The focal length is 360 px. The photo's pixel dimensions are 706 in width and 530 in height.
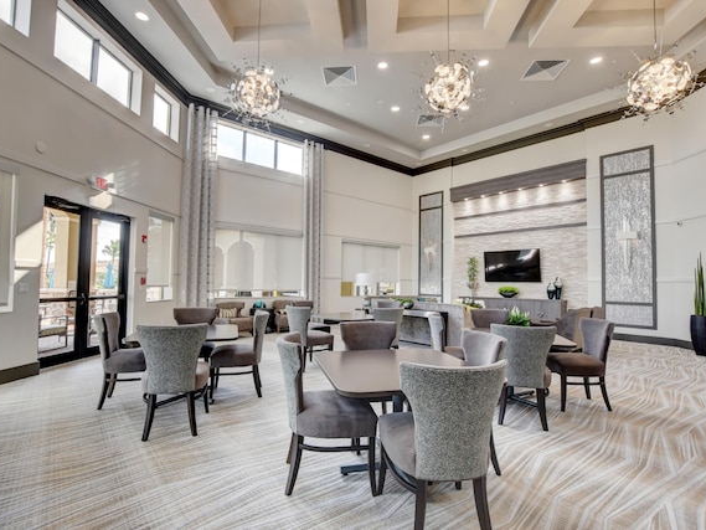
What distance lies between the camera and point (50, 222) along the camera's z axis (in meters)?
5.02

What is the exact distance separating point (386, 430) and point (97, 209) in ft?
19.4

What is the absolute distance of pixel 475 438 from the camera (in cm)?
171

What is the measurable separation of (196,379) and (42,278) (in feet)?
11.6

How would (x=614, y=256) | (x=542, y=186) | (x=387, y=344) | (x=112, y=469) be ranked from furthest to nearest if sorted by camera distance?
1. (x=542, y=186)
2. (x=614, y=256)
3. (x=387, y=344)
4. (x=112, y=469)

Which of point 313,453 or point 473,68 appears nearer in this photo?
point 313,453

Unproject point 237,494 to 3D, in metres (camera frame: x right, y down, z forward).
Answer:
(-0.73, 1.45, 2.25)

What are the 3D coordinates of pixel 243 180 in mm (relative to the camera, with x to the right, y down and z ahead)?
(-2759, -2122, 8997)

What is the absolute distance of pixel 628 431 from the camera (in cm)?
341

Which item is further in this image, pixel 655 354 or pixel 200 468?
pixel 655 354

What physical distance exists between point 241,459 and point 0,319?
3.77 meters

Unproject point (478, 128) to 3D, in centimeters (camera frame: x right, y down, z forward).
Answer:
(361, -395, 1060)

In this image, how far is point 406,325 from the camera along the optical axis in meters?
7.18

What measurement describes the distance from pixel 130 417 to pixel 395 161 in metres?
11.2

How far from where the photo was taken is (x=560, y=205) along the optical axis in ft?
32.8

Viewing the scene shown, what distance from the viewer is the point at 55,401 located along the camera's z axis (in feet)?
12.2

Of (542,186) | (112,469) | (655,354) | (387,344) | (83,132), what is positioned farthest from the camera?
(542,186)

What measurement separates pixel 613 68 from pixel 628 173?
8.01ft

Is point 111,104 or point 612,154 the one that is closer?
point 111,104

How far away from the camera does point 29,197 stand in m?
4.48

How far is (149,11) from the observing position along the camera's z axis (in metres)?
5.36

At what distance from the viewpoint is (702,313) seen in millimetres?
7097

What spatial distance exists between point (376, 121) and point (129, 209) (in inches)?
263
